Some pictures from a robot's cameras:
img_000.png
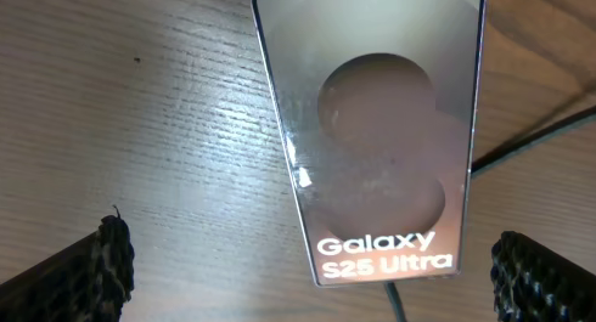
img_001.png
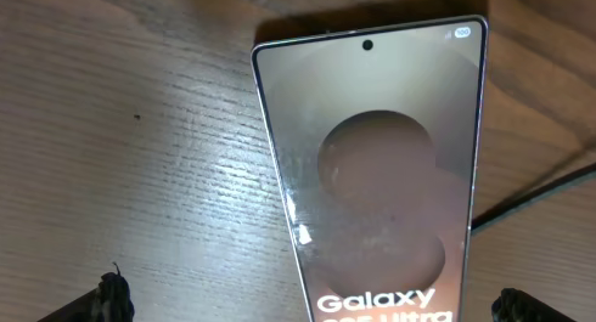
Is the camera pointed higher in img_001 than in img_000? yes
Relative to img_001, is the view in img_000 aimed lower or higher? lower
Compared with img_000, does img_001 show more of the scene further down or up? up
